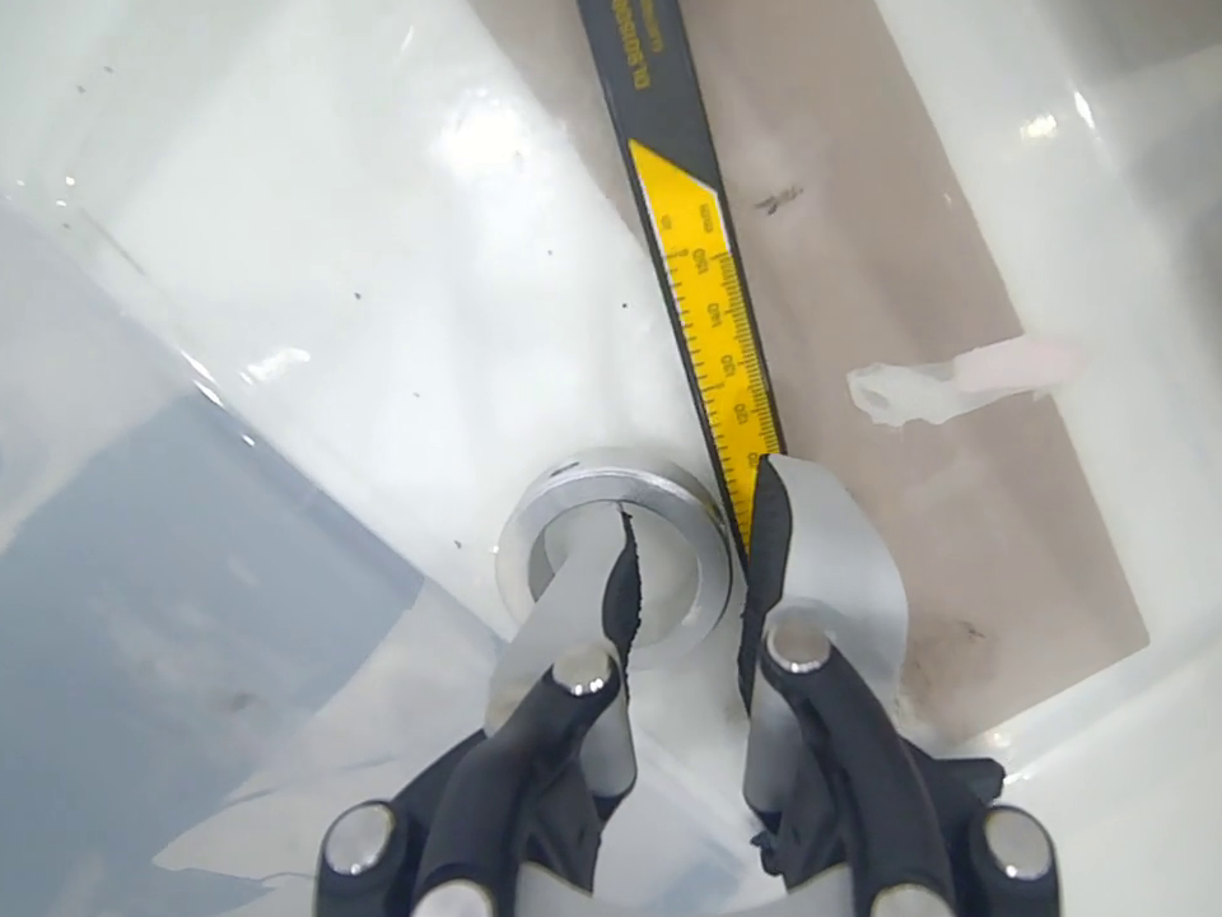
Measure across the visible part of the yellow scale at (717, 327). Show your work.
Actual size ≈ 1.4 cm
Opposite edges: (684, 344), (753, 326)
Size in pixels = √((753 - 684)² + (344 - 326)²) = 71 px
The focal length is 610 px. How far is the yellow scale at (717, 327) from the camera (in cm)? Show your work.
Distance from the camera = focal length · actual size / size in pixels = 610 · 1.4 / 71 = 12.0 cm
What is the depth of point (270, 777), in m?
0.168
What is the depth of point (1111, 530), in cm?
14.6
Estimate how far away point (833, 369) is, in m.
0.127
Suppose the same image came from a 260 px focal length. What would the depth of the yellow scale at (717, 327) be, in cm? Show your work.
Distance from the camera = focal length · actual size / size in pixels = 260 · 1.4 / 71 = 5.1 cm
